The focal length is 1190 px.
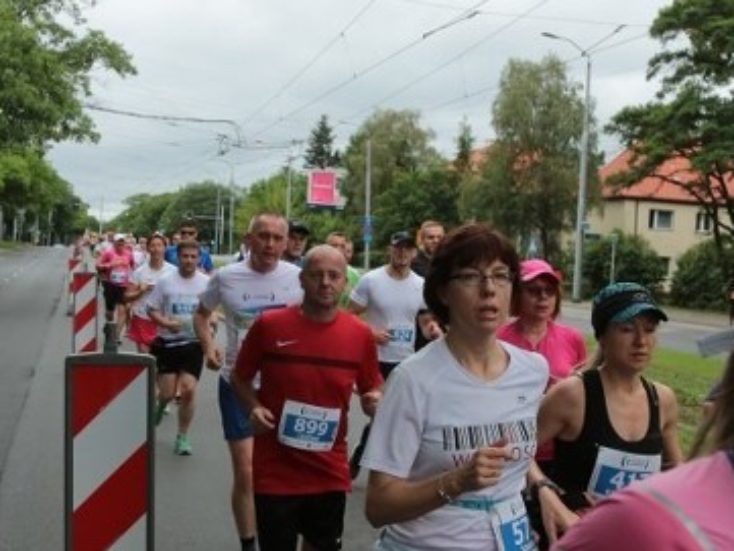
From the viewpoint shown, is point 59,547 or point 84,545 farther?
point 59,547

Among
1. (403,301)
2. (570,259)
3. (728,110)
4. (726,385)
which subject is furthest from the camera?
(570,259)

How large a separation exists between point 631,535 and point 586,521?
83 millimetres

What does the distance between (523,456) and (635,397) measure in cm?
70

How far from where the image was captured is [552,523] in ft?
12.2

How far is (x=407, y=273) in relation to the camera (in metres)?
9.00

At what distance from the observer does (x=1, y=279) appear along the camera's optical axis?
44144 mm

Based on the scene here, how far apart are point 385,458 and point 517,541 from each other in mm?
481

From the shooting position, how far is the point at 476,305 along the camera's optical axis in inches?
139

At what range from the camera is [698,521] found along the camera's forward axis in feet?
4.61

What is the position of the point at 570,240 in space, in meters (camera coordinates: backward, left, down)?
(-63.46, -10.84, -1.82)

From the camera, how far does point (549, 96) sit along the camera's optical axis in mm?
62327

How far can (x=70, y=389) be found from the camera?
14.9ft

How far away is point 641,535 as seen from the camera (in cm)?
139

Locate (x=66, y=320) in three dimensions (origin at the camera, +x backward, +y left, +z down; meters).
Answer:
(-24.92, 6.29, 0.95)

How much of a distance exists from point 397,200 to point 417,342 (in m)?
71.1

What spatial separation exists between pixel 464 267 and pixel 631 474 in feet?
3.31

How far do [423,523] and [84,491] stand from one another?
175 cm

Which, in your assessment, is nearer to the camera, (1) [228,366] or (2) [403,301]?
(1) [228,366]

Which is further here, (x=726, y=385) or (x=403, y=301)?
(x=403, y=301)

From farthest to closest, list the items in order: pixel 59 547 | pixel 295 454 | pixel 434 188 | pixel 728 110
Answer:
pixel 434 188 > pixel 728 110 > pixel 59 547 > pixel 295 454

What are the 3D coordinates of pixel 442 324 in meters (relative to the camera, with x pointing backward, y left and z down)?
(-3.74, -0.24, 0.15)

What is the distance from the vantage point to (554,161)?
61.4 metres
